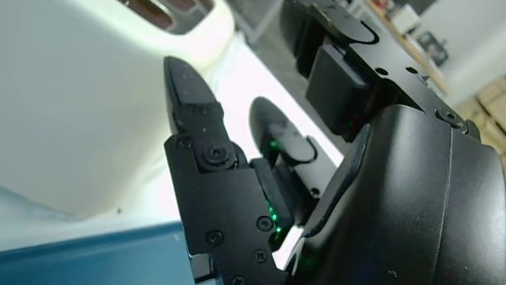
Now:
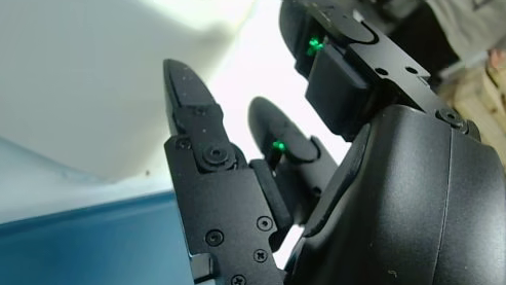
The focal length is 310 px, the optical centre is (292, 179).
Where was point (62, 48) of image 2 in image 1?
[40, 79]
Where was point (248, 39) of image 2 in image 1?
[226, 89]
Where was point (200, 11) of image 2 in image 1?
[176, 47]
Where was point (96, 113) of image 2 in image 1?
[70, 144]
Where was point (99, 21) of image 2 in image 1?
[78, 52]
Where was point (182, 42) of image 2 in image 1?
[156, 72]
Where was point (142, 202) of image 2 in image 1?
[112, 239]
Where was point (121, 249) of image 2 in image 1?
out of view
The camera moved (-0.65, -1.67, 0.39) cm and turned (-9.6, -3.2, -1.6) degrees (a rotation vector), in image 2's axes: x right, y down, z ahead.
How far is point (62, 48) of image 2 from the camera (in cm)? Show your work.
Same point in image 1: (40, 79)
Lens distortion: small
With the camera's turn undone = (40, 79) rotated by (9.6, 3.2, 1.6) degrees = (54, 17)
Shift in y = 17 - 48 = -31 px
Pixels from centre = 17 - 179 = -162 px
Depth = (focal length * move down - pixels from centre * move ahead) / shift = (310 * (-1.67) - (-162) * 0.39) / (-31) = (-517.7 - (-63.18)) / (-31) = -454.52 / (-31) = 14.7 cm
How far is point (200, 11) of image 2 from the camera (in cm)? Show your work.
Same point in image 1: (176, 47)
Lens distortion: small
With the camera's turn undone = (176, 47) rotated by (9.6, 3.2, 1.6) degrees = (190, -20)
Shift in y = -20 - 11 = -31 px
Pixels from centre = -20 - 179 = -199 px
Depth = (focal length * move down - pixels from centre * move ahead) / shift = (310 * (-1.67) - (-199) * 0.39) / (-31) = (-517.7 - (-77.61)) / (-31) = -440.09 / (-31) = 14.2 cm
